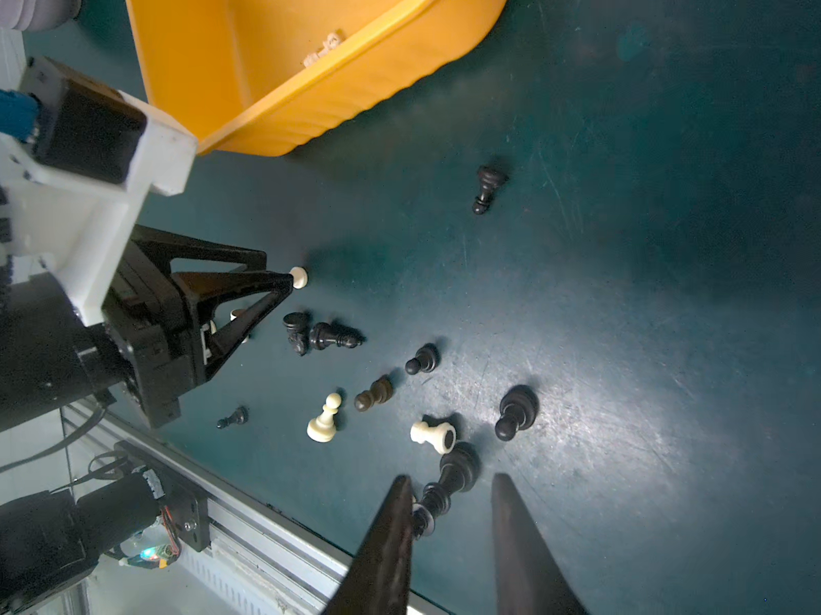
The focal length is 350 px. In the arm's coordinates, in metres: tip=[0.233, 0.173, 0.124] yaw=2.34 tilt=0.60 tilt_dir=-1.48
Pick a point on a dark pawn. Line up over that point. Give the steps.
Dark pawn: pixel (518, 404)
Where the gripper would land: (539, 378)
Error right in the picture ≈ -0.009 m
Error up in the picture ≈ -0.014 m
Picture right, in the arm's axes = (cos(yaw), sin(yaw)) = (cos(2.34), sin(2.34)) = (-0.696, 0.718)
Picture up, in the arm's axes = (-sin(yaw), cos(yaw)) = (-0.718, -0.696)
Move = error right × picture right + error up × picture up = -0.009 × (-0.696, 0.718) + (-0.014) × (-0.718, -0.696) = (0.016, 0.003) m
New position = tip + move = (0.233, 0.173) + (0.016, 0.003) = (0.249, 0.176) m
Length of the move = √(0.016² + 0.003²) = 0.016 m
Lined up before the move (within 0.02 m)? 0.016 < 0.02, so yes
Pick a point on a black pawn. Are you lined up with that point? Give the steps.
Black pawn: pixel (381, 389)
Where the gripper would land: (539, 378)
Error right in the picture ≈ -0.106 m
Error up in the picture ≈ -0.022 m
Picture right, in the arm's axes = (cos(yaw), sin(yaw)) = (cos(2.34), sin(2.34)) = (-0.696, 0.718)
Picture up, in the arm's axes = (-sin(yaw), cos(yaw)) = (-0.718, -0.696)
Move = error right × picture right + error up × picture up = -0.106 × (-0.696, 0.718) + (-0.022) × (-0.718, -0.696) = (0.090, -0.061) m
New position = tip + move = (0.233, 0.173) + (0.090, -0.061) = (0.323, 0.112) m
Length of the move = √(0.090² + (-0.061)²) = 0.109 m
Lined up (within 0.02 m)? 0.109 ≥ 0.02, so no
